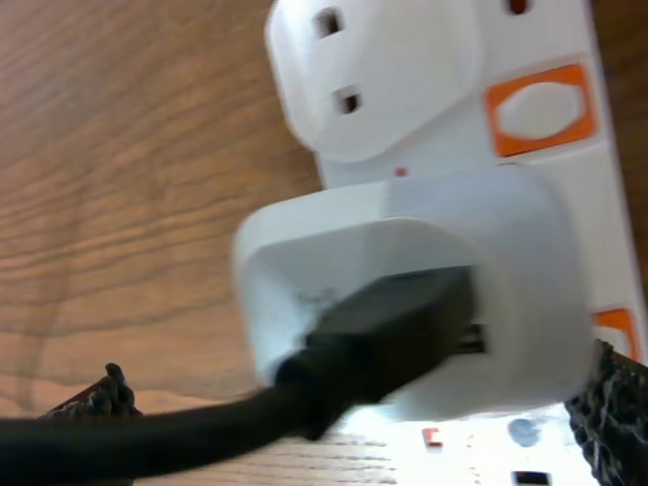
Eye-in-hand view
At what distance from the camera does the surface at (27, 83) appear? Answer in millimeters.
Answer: Approximately 192 mm.
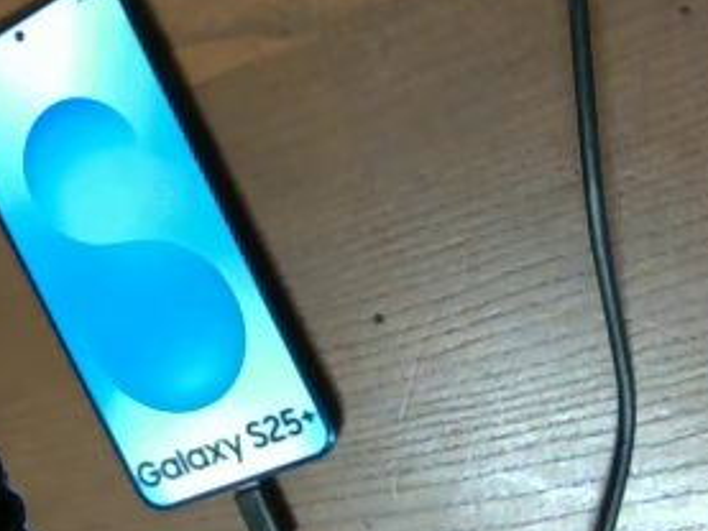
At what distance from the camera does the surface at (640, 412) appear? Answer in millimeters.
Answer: Approximately 232 mm.
